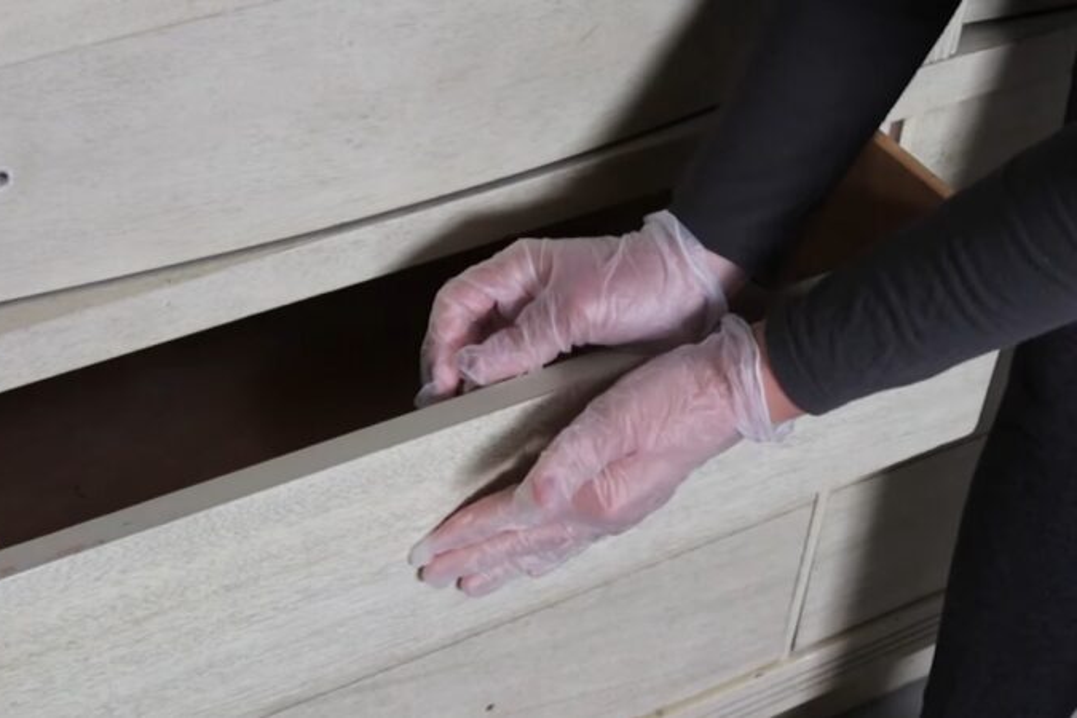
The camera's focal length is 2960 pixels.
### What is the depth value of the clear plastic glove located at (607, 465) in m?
1.61m

